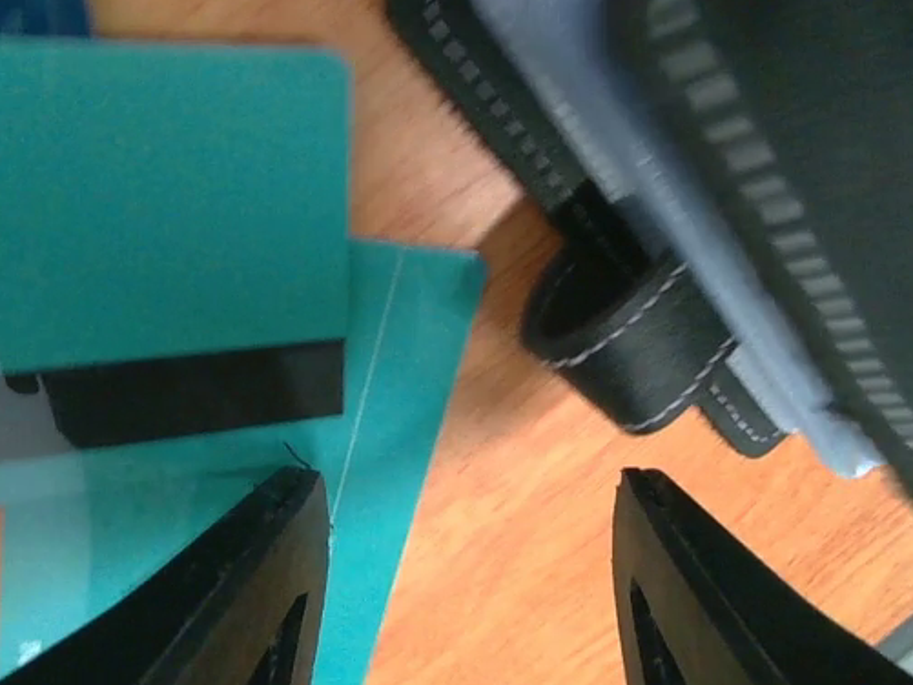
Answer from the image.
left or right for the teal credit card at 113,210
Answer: left
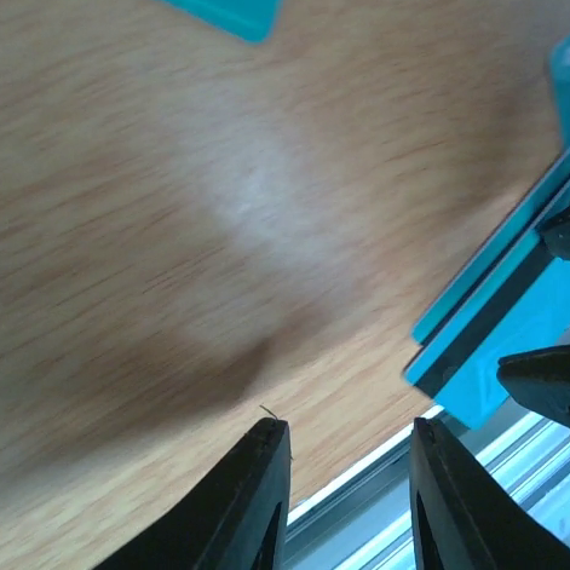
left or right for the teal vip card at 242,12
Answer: left
